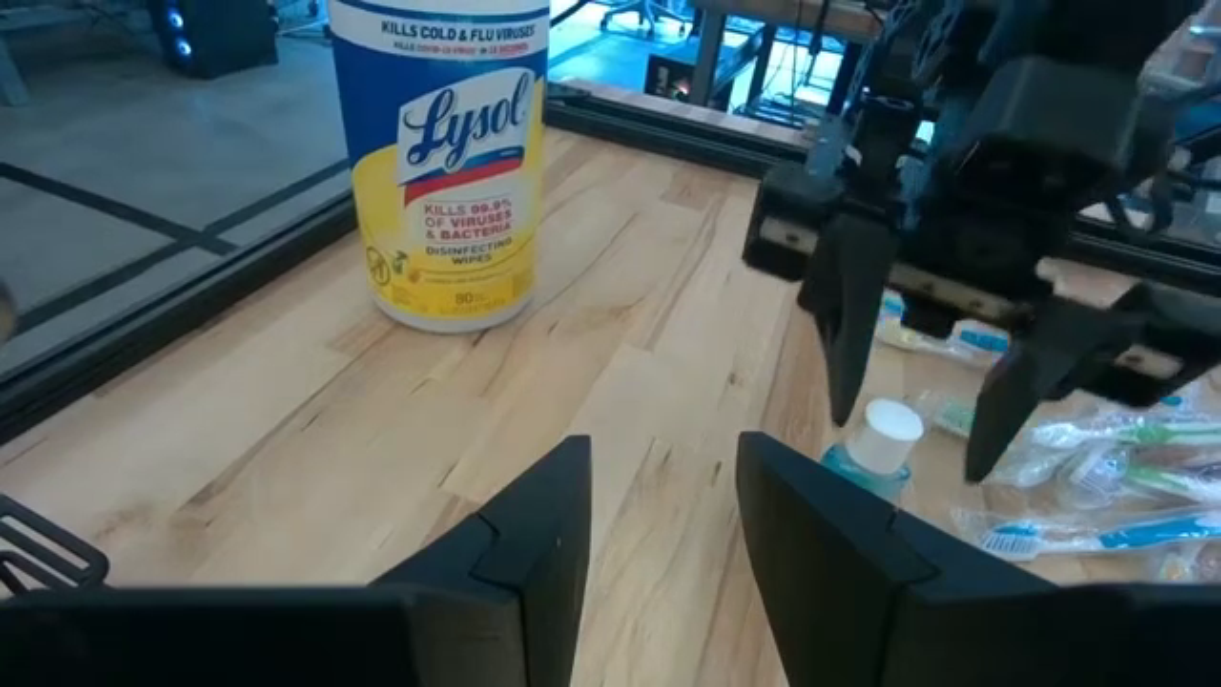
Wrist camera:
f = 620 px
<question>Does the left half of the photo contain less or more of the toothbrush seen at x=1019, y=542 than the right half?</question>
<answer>Less</answer>
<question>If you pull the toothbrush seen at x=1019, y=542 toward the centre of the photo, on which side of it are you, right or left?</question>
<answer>Left</answer>
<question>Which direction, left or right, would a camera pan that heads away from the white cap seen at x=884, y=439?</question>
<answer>Left</answer>
